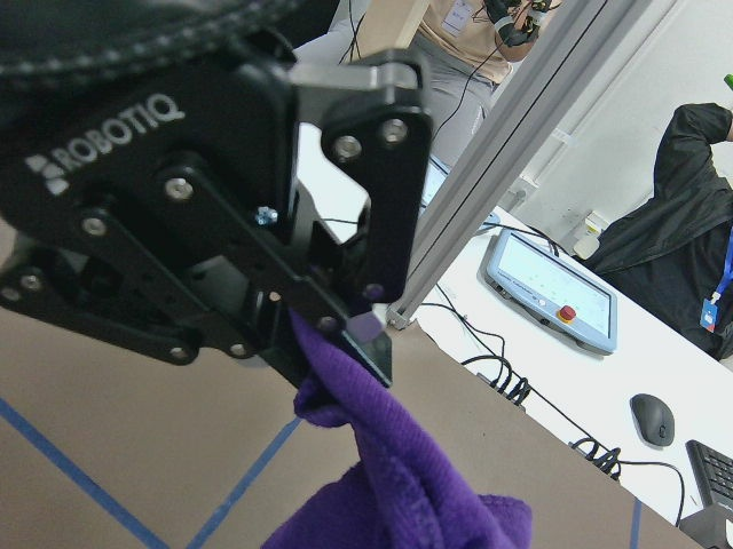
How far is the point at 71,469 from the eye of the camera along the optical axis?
16.84 inches

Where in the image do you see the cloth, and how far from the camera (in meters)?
(401, 480), 0.148 meters

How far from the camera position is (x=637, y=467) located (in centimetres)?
86.8

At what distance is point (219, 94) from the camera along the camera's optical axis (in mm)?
104

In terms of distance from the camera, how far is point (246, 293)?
151 mm

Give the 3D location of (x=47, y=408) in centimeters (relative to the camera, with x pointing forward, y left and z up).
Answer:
(45.2, 27.4, -11.7)

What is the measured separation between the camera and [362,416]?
15.6 cm

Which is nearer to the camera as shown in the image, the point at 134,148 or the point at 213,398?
the point at 134,148

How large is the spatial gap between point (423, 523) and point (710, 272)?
1.595 m

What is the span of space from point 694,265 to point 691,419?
57.9 cm

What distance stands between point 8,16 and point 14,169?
34 millimetres

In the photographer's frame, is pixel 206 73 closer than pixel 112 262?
Yes

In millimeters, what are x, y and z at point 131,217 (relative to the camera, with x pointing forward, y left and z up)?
(121, 54, 13)

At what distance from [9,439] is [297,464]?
242mm

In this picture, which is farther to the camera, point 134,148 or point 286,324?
point 286,324

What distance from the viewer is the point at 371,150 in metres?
0.115

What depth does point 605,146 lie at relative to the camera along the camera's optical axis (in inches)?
90.33

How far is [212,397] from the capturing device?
1.720 ft
